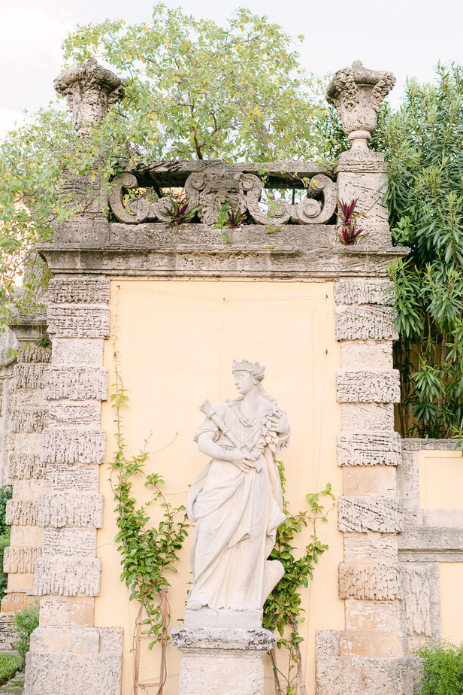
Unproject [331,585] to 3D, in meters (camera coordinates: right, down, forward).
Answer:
(0.78, 1.87, 6.02)

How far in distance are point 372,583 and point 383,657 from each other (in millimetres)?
550

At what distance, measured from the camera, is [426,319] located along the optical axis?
6.81 meters

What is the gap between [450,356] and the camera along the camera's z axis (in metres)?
6.36

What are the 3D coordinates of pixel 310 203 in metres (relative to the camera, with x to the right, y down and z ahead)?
(0.68, -1.23, 6.54)

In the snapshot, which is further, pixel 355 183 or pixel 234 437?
pixel 355 183

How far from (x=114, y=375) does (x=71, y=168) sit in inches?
69.7

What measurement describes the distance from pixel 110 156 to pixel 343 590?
4022 millimetres

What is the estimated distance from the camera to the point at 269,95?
760cm

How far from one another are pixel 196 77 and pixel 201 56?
0.40 metres

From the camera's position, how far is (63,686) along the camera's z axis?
18.8 feet

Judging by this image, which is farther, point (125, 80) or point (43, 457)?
point (125, 80)

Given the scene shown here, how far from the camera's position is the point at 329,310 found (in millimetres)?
6398

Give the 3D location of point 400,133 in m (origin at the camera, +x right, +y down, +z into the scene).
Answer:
(1.54, -1.95, 6.99)

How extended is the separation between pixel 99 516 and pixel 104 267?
2019 millimetres

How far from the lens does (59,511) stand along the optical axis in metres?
5.99

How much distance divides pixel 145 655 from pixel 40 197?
12.8 feet

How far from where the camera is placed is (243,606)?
208 inches

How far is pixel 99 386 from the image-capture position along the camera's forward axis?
6.15 m

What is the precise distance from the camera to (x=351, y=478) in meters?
6.15
